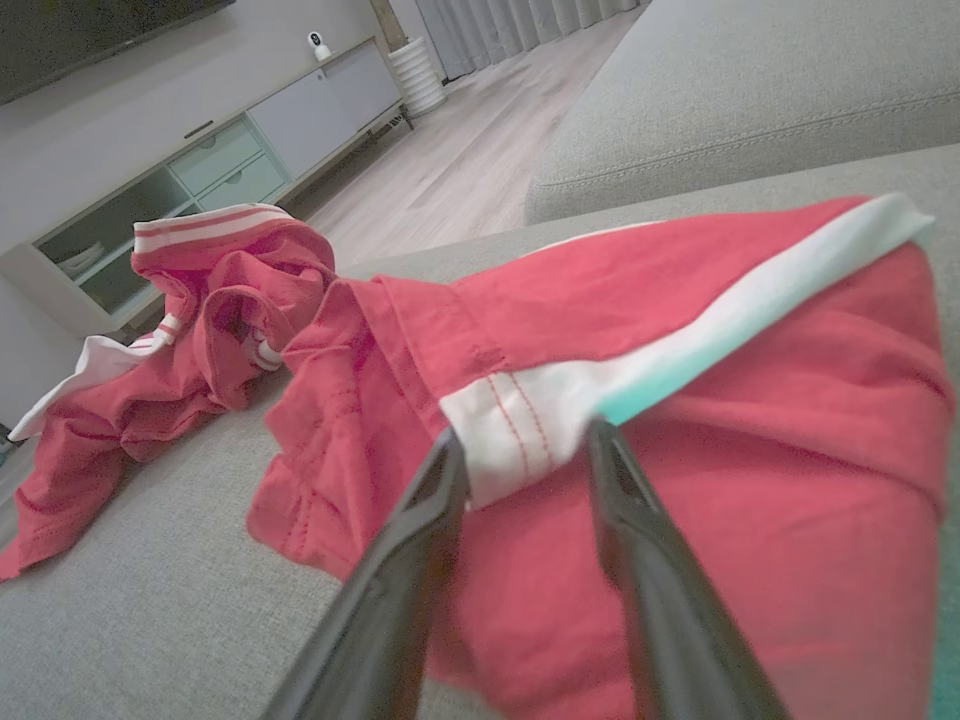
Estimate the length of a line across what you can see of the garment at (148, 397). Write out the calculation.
Actual size ≈ 24.0 cm
Opposite edges: (55, 554), (263, 205)
Size in pixels = sqrt((263 - 55)^2 + (554 - 205)^2) = 406 px
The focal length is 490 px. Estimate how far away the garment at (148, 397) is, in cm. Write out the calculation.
Distance = focal length * actual size / size in pixels = 490 * 24.0 / 406 = 29.0 cm
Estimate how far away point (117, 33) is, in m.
1.862
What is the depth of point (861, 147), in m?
0.357
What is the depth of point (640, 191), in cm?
44.5
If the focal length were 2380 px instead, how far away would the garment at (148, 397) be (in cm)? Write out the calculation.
Distance = focal length * actual size / size in pixels = 2380 * 24.0 / 406 = 140.7 cm
